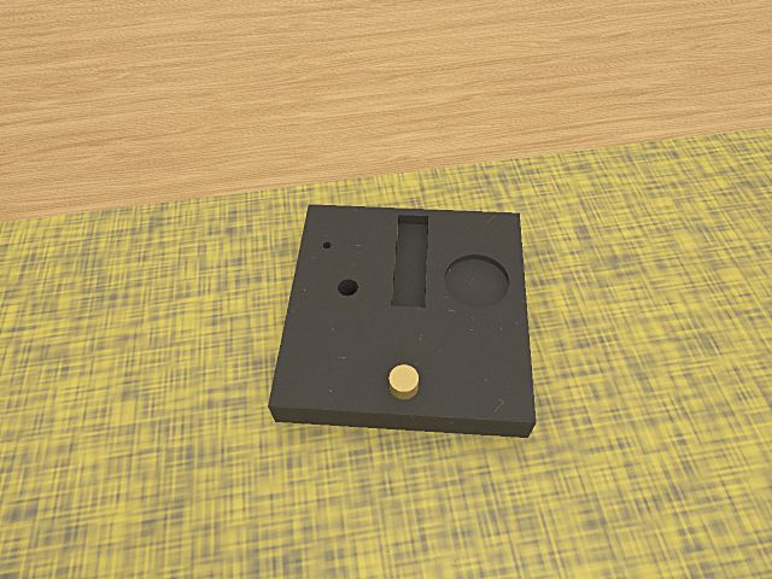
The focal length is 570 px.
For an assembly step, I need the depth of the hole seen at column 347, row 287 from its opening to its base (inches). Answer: Roughly 0.5 inches.
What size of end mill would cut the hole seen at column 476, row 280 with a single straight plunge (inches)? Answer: Roughly 1.2 inches.
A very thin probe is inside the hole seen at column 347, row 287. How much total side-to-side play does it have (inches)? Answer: Roughly 0.4 inches.
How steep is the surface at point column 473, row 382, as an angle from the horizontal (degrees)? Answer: Roughly 0°.
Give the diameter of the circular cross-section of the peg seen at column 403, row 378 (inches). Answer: Roughly 0.5 inches.
